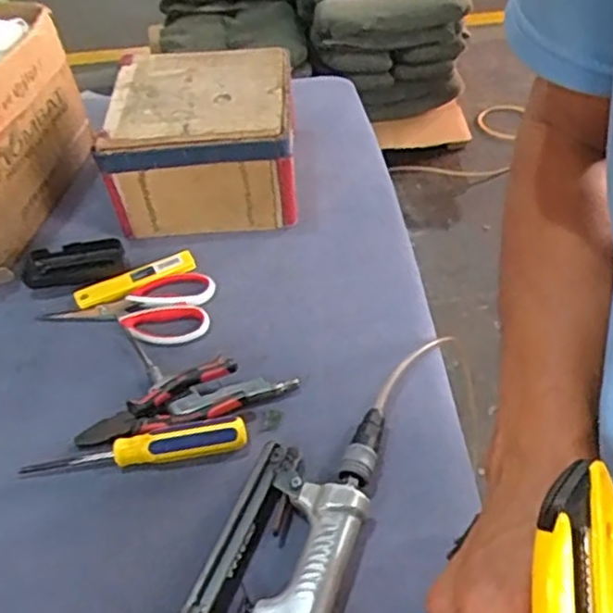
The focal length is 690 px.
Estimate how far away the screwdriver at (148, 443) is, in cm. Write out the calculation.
Opposite edges: (20, 476), (248, 431)
Actual size across the view ≈ 20.3 cm
Size in the image = √((248 - 20)² + (476 - 431)²) = 232 px
Distance from the camera = focal length · actual size / size in the image = 690 · 20.3 / 232 = 60.4 cm
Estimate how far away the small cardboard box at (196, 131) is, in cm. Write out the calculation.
Opposite edges: (93, 144), (293, 144)
Actual size across the view ≈ 24.5 cm
Size in the image = 293 - 93 = 200 px
Distance from the camera = focal length · actual size / size in the image = 690 · 24.5 / 200 = 84.5 cm
